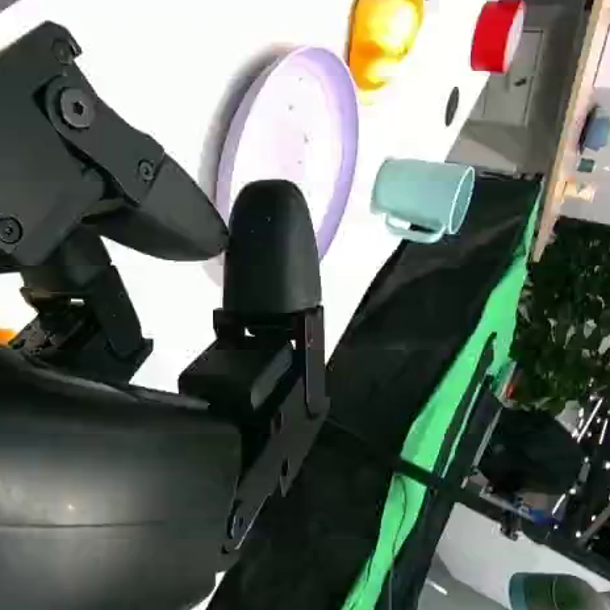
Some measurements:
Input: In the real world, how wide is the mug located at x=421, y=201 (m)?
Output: About 0.12 m
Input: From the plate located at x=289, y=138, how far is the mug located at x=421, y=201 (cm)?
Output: About 23 cm
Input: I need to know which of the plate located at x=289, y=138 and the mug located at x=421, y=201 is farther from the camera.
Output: The mug
